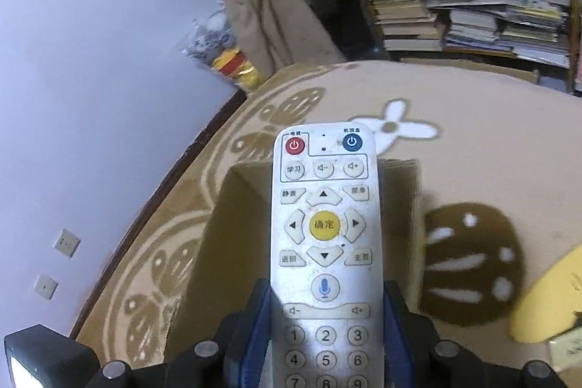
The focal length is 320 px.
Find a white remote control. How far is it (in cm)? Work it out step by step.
Location: (327, 273)
Edges: (274, 299), (382, 298)
Span in pixels = sqrt((382 - 274)^2 + (299 - 298)^2) = 108 px
Actual span: about 3.9 cm
Depth = focal length * actual span / span in pixels = 320 * 3.9 / 108 = 11.6 cm
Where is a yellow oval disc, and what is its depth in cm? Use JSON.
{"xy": [574, 287], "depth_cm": 19.3}
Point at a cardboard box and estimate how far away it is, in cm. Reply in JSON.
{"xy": [236, 266], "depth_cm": 24.5}
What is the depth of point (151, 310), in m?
0.358
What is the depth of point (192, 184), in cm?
46.8
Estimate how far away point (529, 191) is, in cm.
25.6
